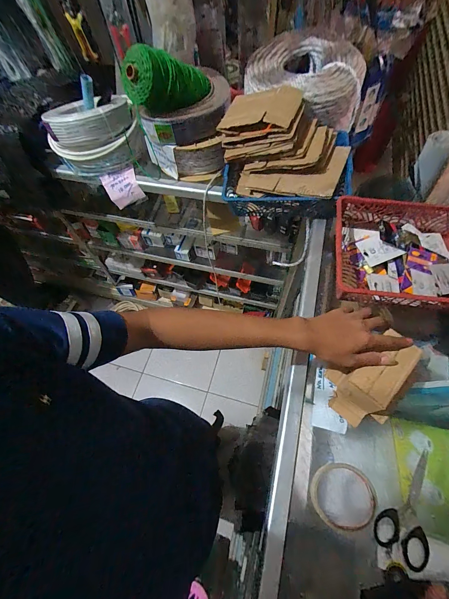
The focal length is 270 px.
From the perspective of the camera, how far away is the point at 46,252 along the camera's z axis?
4.994ft

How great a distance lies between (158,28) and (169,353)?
1415 millimetres

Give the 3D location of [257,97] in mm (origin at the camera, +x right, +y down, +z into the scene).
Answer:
(75, -459, 611)

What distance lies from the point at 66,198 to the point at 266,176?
78.8 cm

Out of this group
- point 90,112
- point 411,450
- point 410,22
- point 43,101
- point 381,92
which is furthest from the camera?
point 381,92

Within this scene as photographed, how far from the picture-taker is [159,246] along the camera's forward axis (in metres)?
1.227

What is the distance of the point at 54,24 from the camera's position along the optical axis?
0.844 metres

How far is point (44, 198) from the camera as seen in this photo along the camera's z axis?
1.000 metres

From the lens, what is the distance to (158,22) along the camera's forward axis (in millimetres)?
655

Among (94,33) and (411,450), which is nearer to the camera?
(411,450)

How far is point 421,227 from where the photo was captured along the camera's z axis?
0.608 m

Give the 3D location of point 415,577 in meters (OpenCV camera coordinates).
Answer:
(0.243, 0.355, 0.343)

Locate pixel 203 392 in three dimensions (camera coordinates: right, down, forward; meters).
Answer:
(-0.117, 0.526, 1.520)

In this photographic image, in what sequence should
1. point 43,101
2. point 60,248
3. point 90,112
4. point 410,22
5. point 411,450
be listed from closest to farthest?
point 411,450
point 90,112
point 43,101
point 410,22
point 60,248

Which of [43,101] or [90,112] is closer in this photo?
[90,112]

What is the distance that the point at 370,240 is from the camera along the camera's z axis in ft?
1.862

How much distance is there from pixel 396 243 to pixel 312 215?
0.683 ft

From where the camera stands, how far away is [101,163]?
0.788 m

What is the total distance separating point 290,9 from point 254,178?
49.2cm

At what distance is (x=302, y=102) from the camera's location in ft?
1.953

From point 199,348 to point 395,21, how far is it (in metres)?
1.320

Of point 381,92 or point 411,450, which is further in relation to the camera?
point 381,92

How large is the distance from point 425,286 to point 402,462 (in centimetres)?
34.5
